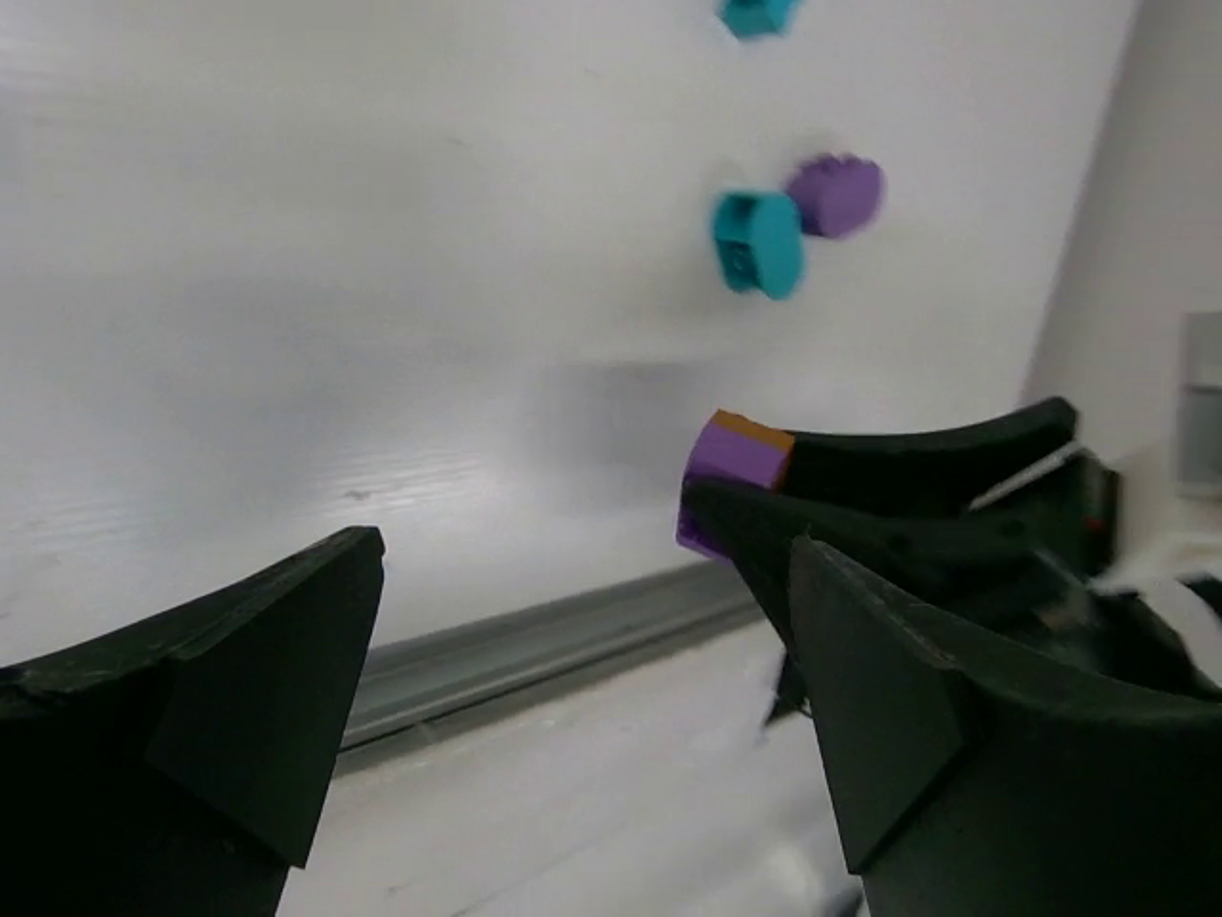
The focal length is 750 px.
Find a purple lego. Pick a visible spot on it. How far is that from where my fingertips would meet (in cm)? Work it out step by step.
Where the fingertips would meet: pixel (580, 549), depth ≈ 14.9 cm
Purple lego: pixel (833, 190), depth ≈ 43.6 cm
Ahead = object depth − fingertip depth = 43.6 − 14.9 = 28.7 cm
Right of the fingertips ≈ 13.6 cm
Down from the fingertips ≈ -17.7 cm
Total distance = √(ahead² + right² + down²) = √(28.7² + 13.6² + (-17.7)²) = 36.4 cm
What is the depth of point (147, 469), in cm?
28.1
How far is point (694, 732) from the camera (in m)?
0.58
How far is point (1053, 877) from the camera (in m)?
0.06
